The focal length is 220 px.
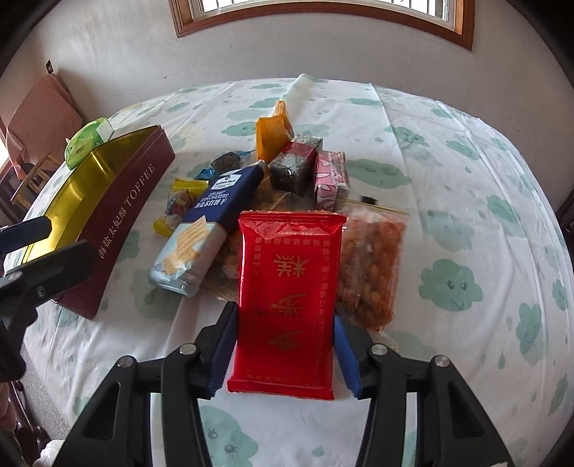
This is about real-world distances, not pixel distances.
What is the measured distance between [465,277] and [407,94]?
45.1 cm

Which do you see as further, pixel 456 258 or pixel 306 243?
pixel 456 258

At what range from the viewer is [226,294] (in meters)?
0.14

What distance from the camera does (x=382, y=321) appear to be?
113 mm

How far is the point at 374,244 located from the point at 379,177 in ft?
0.32

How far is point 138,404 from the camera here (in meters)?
0.05

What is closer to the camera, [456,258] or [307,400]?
[307,400]

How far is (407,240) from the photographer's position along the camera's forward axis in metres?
0.16

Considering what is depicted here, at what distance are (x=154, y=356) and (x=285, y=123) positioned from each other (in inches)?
8.59

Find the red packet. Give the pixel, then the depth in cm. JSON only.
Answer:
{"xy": [289, 287], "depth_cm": 11.1}

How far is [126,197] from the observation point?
18.0cm

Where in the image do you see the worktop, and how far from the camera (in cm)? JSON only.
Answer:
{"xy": [466, 216], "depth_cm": 16.5}

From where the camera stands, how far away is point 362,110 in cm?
28.4

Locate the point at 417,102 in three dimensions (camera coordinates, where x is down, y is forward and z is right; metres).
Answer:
(-0.309, 0.324, 0.286)

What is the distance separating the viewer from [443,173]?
0.653 feet

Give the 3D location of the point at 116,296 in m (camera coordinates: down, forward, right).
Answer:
(0.042, 0.153, -0.148)

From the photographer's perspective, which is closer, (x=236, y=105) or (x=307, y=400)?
(x=307, y=400)

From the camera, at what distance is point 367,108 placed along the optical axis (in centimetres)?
28.8

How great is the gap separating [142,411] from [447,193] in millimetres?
283
